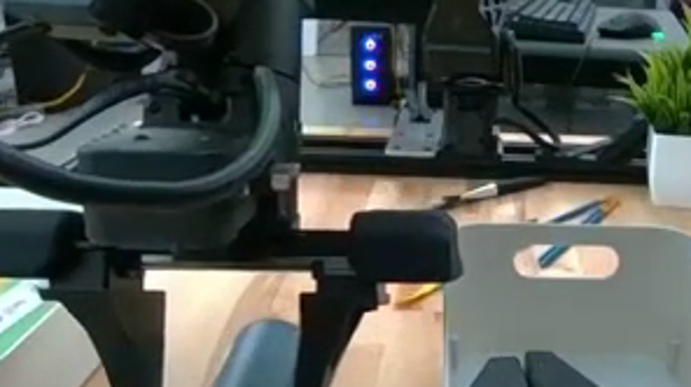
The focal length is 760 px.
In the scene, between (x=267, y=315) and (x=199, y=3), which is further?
(x=267, y=315)

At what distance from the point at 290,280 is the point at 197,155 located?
30.4 cm

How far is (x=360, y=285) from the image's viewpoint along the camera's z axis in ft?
0.942

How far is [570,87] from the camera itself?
3.746 ft

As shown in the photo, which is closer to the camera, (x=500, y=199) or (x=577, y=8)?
(x=500, y=199)

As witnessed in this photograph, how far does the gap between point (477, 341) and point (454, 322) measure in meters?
0.018

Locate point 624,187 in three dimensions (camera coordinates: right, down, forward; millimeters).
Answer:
(261, -6, 683)

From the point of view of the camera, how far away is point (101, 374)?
430 millimetres

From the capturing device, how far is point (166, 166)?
0.789 ft

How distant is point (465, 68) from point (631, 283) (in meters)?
0.363

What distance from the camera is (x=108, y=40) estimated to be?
23.8cm

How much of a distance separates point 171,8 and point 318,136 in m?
0.564

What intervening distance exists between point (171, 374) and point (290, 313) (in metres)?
0.090

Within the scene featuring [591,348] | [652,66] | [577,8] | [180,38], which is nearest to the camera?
[180,38]

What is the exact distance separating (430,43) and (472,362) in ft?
1.232

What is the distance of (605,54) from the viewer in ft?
3.651

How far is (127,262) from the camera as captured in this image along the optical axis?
29.8 cm

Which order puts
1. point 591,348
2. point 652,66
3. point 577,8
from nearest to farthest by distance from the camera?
point 591,348, point 652,66, point 577,8

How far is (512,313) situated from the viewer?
0.415m

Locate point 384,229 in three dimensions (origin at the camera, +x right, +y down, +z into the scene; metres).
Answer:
(0.015, 0.014, 0.279)

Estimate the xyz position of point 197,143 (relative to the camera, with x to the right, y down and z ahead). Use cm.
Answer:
(-4.6, -1.5, 24.9)

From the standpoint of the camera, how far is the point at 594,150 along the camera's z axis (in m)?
0.720

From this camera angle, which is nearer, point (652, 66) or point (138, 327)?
point (138, 327)
